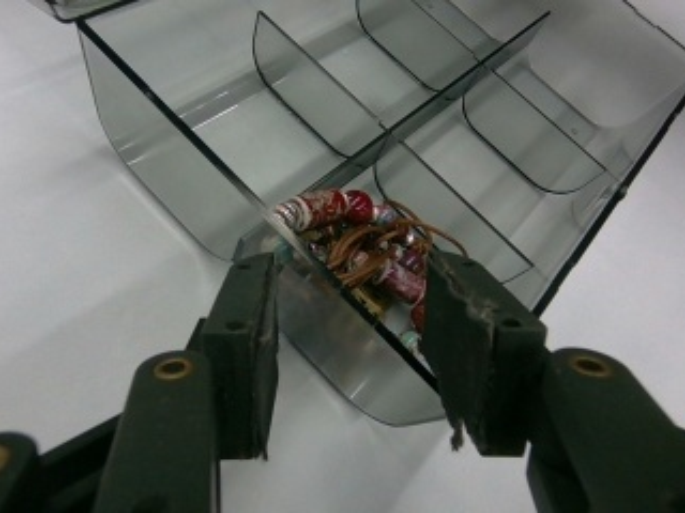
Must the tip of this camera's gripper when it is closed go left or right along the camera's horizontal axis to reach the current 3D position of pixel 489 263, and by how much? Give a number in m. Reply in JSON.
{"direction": "right", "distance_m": 0.047}

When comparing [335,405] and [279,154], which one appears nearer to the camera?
[335,405]

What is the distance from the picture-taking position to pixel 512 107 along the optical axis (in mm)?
204

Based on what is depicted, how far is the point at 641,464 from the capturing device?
0.160ft

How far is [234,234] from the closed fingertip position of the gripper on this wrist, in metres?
0.033

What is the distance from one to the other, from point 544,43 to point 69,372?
0.226 m

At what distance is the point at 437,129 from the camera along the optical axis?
0.605 ft

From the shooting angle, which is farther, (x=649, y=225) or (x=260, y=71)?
(x=649, y=225)

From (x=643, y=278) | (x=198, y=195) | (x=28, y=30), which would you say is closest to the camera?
(x=198, y=195)

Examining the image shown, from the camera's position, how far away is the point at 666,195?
222mm

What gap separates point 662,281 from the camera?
0.195 m

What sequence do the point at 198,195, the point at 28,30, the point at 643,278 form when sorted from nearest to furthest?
the point at 198,195 < the point at 28,30 < the point at 643,278

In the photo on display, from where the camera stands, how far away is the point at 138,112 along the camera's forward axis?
0.357 ft

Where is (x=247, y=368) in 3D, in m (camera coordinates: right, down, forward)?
(-0.013, 0.016, 0.064)

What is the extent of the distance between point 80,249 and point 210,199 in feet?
0.152

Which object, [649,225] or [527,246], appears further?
[649,225]

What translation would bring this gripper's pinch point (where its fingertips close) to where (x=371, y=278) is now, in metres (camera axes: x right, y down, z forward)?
(0.004, 0.000, 0.015)

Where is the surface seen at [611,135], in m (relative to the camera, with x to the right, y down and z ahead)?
(0.120, -0.054, 0.215)

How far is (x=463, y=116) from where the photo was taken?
0.192 m

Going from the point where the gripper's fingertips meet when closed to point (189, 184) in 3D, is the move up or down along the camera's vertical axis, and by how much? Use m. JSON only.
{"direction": "up", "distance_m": 0.024}

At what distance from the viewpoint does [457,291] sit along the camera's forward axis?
0.079m

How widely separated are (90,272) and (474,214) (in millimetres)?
128

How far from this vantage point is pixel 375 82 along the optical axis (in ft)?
0.622

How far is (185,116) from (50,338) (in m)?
0.082

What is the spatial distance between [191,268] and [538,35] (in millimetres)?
184

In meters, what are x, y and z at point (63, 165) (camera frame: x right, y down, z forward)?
(-0.085, -0.028, 0.135)

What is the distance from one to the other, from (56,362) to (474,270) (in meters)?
0.102
